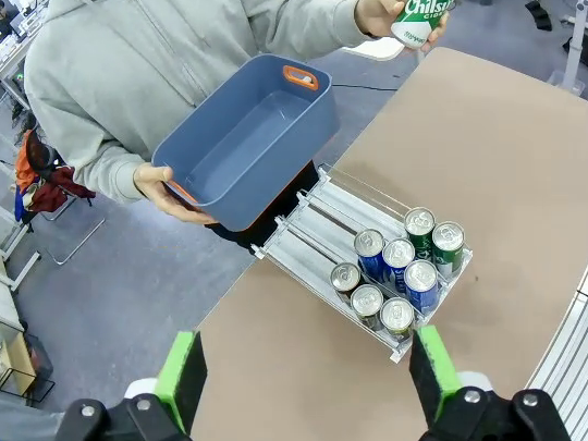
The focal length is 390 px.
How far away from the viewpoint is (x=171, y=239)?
84.42 inches

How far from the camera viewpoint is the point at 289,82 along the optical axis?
0.738m

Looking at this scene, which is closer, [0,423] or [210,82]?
[210,82]

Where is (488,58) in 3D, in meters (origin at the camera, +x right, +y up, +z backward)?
(1.211, 1.016, -2.097)

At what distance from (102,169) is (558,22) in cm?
292.7

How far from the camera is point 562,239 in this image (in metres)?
0.643

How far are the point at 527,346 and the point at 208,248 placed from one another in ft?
5.546

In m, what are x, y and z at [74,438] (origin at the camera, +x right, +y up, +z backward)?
(-0.058, -0.057, -0.080)

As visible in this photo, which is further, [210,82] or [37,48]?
[210,82]

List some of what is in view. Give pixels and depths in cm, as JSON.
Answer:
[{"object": "dispenser", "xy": [327, 209], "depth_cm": 84.6}, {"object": "empty blue plastic bin", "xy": [247, 141], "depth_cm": 74.1}, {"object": "cans", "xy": [399, 268], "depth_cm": 58.9}]

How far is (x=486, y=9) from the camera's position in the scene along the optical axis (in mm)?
2344

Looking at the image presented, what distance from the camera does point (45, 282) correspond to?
91.98 inches

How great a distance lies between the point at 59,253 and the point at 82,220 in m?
0.291

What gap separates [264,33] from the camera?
0.790 m

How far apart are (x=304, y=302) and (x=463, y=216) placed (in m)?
0.363

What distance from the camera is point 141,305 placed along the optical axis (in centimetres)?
199.0

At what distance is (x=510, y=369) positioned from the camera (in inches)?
22.60
